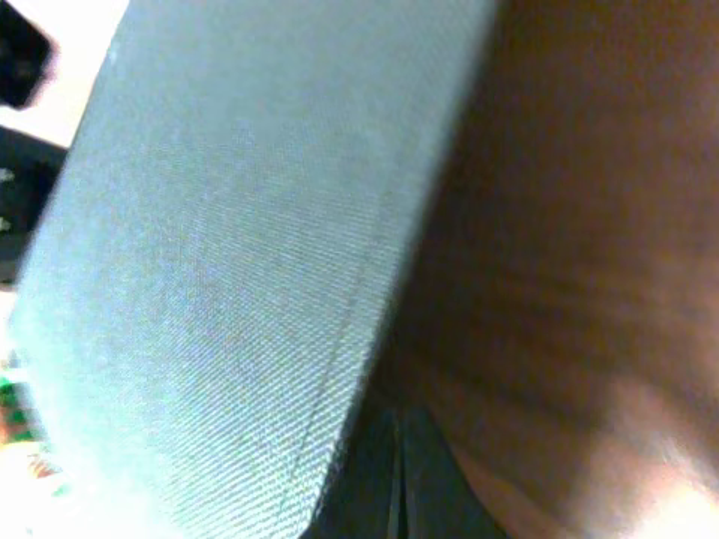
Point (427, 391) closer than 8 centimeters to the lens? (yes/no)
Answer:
no
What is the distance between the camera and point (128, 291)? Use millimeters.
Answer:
approx. 147 millimeters
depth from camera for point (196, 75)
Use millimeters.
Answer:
approx. 147 millimeters
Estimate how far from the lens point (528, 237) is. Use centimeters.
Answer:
approx. 13.2 centimeters
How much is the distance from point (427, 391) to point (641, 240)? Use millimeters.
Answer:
approx. 75 millimeters
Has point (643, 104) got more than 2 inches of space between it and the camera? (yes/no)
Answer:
yes
